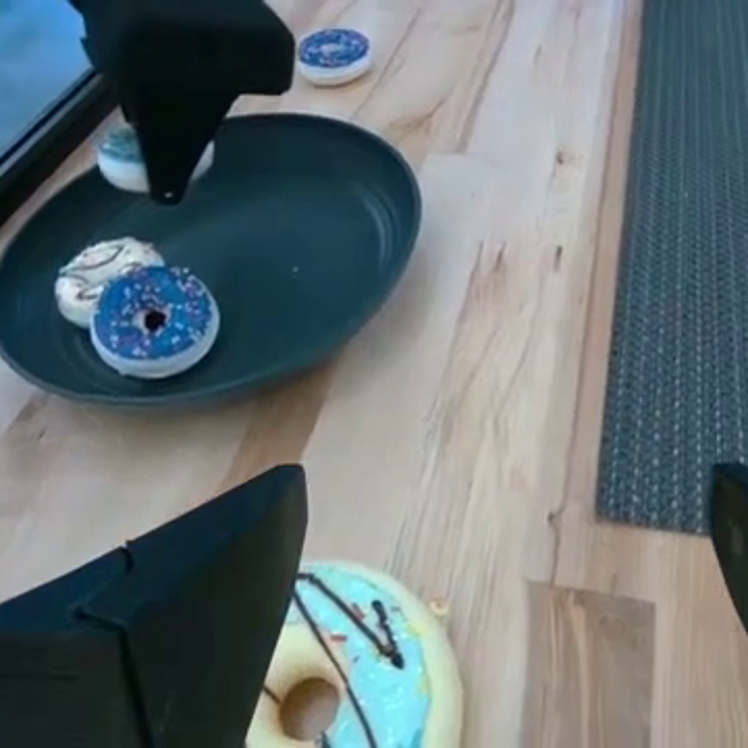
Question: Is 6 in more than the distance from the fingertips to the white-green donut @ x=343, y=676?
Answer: yep

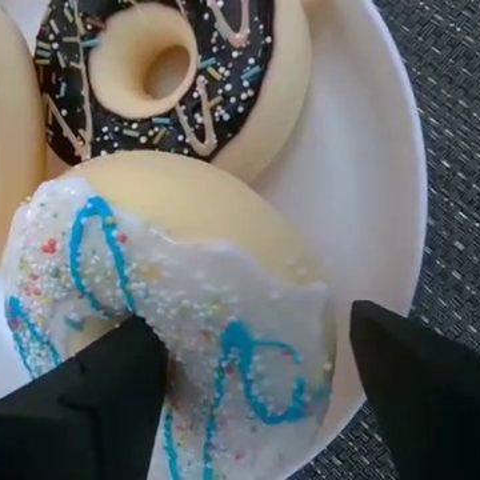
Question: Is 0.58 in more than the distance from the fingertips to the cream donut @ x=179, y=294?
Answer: nope

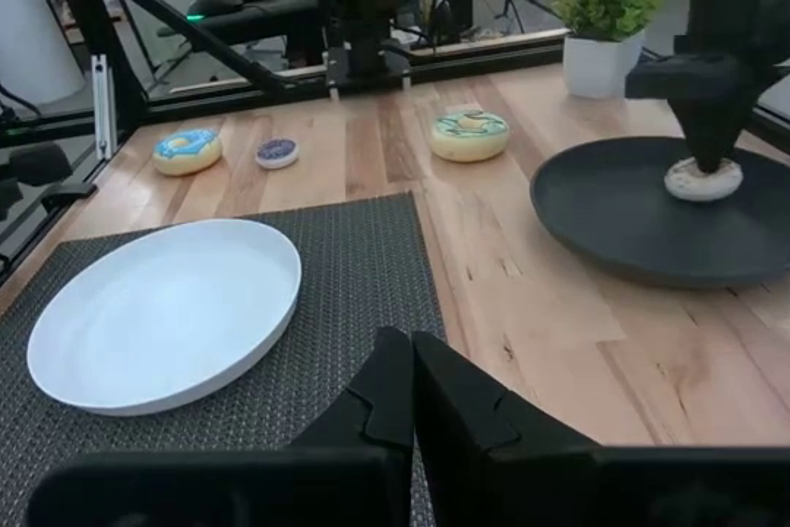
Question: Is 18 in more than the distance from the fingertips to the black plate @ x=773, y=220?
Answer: yep

